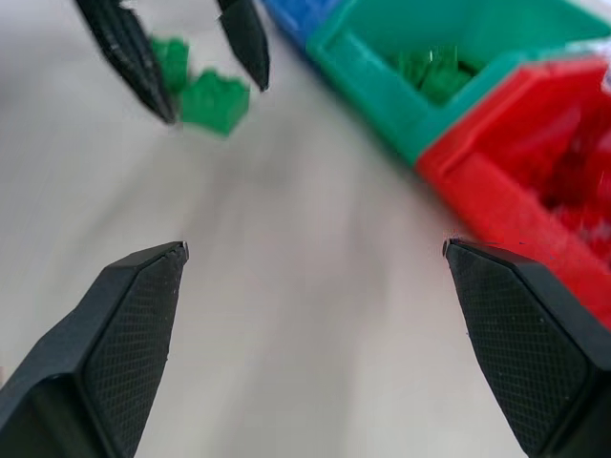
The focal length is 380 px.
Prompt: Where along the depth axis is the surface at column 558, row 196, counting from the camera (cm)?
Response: 19.5 cm

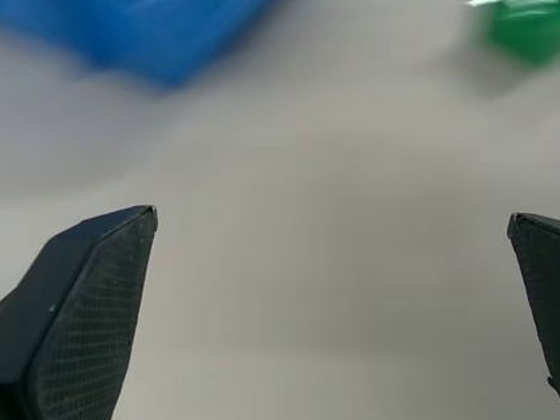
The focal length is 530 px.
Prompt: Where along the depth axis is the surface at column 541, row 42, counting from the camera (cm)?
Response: 18.0 cm

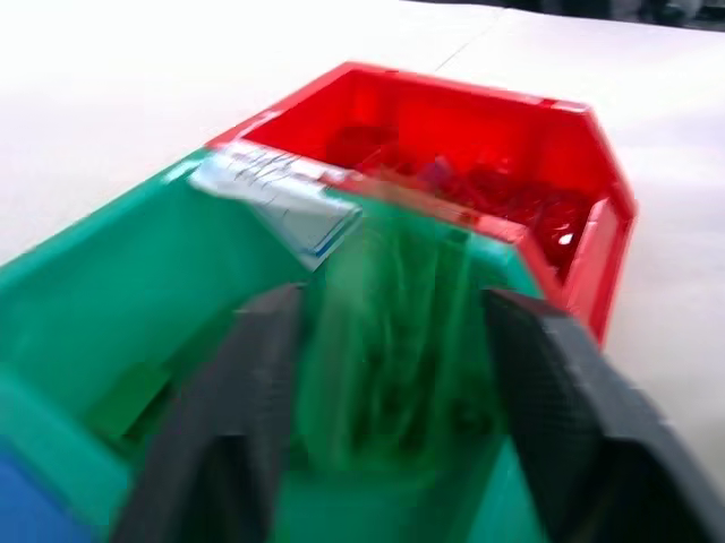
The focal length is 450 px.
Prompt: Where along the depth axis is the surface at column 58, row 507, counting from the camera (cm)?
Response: 10.7 cm

